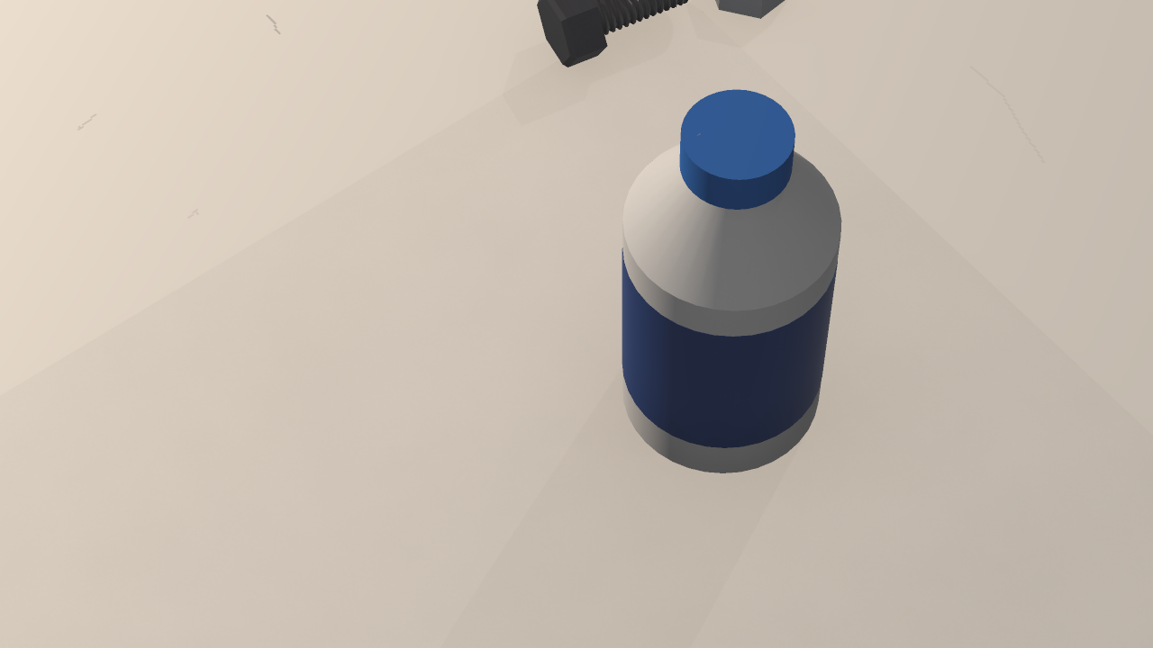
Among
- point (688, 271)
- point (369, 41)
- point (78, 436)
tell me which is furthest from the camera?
point (369, 41)

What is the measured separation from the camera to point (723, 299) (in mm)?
633

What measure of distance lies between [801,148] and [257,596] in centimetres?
23.2

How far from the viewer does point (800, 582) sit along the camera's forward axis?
0.69 m

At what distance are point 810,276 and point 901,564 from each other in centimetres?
10.2

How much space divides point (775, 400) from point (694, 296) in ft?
0.19

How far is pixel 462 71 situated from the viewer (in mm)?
794

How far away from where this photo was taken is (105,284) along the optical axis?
0.75m

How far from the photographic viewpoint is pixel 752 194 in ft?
2.02

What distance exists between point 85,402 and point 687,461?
0.18m

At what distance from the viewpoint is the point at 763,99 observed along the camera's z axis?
0.62 meters

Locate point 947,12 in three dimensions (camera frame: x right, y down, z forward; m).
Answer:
(0.126, -0.106, 0.806)

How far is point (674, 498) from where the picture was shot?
0.70m

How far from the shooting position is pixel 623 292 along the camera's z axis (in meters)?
0.67

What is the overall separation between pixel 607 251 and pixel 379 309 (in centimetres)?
7.5

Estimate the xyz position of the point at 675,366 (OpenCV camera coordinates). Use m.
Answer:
(0.028, 0.012, 0.665)

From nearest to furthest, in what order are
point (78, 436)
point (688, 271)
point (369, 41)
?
point (688, 271) → point (78, 436) → point (369, 41)

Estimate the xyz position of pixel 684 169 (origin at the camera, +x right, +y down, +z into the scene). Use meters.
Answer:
(0.028, -0.041, 0.622)

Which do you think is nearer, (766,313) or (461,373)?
(766,313)

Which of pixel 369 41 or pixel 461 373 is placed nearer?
pixel 461 373

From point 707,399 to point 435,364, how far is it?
9.9 centimetres

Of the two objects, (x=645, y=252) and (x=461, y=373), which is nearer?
(x=645, y=252)

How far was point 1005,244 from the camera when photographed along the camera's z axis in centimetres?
75.2
